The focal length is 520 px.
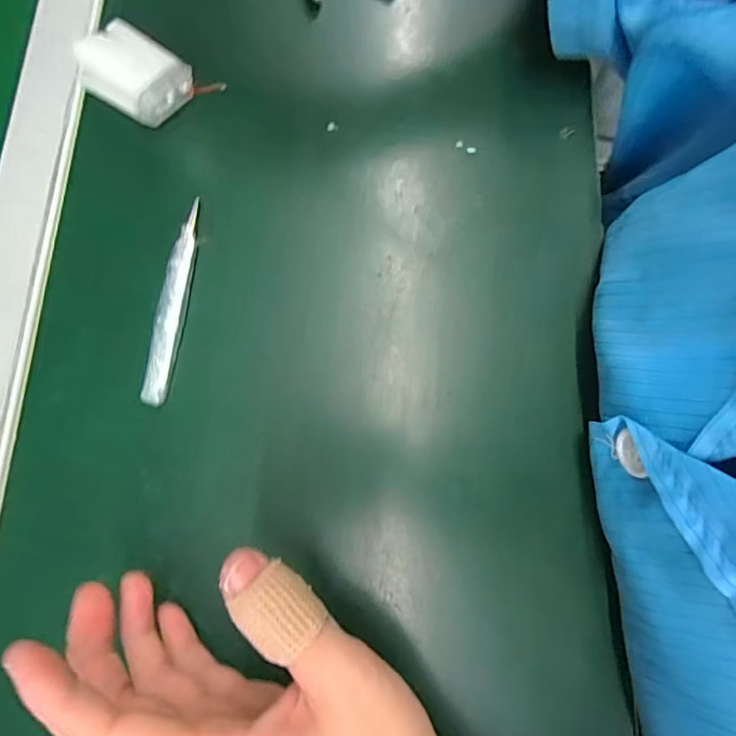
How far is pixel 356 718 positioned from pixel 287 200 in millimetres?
341

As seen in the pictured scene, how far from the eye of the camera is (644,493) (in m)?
0.204

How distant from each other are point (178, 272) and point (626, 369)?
0.220 m

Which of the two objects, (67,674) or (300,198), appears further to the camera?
(300,198)

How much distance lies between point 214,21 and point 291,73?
0.180 ft

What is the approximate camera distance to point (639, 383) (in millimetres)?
213

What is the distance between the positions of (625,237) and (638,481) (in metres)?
0.107

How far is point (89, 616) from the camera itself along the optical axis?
188 mm

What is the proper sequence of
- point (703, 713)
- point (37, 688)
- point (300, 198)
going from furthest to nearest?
point (300, 198) → point (703, 713) → point (37, 688)

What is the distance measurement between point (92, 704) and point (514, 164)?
1.025ft

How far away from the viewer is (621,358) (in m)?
0.223

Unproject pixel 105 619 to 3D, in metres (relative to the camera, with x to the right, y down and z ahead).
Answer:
(-0.097, 0.093, 0.190)

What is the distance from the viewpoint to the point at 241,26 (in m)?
0.330

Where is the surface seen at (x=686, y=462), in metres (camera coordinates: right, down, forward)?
(0.113, 0.034, 0.183)

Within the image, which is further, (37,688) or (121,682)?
(121,682)

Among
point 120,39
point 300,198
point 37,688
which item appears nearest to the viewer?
point 37,688

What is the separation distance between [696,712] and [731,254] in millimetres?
160

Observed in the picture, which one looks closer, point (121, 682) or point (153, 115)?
point (121, 682)

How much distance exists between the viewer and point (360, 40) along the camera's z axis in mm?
343

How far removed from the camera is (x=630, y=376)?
0.217 meters

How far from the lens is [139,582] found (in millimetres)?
214

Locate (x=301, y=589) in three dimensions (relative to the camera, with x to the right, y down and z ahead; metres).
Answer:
(-0.022, 0.074, 0.172)

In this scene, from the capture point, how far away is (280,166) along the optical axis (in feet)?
1.262
